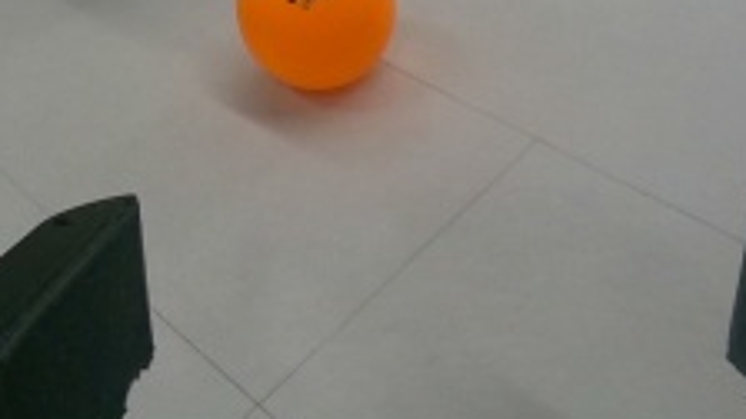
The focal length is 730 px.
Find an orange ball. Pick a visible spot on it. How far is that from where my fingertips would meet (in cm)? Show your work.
Where the fingertips would meet: at (429, 241), depth ≈ 11.2 cm
Orange ball: at (318, 1), depth ≈ 16.8 cm
Forward = object depth − fingertip depth = 16.8 − 11.2 = 5.6 cm
Right of the fingertips ≈ -2.1 cm
Down from the fingertips ≈ -5.2 cm
Total distance = √(forward² + right² + down²) = √(5.6² + (-2.1)² + (-5.2)²) = 7.9 cm
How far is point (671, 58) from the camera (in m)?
0.197
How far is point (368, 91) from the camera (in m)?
0.195
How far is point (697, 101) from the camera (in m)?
0.185
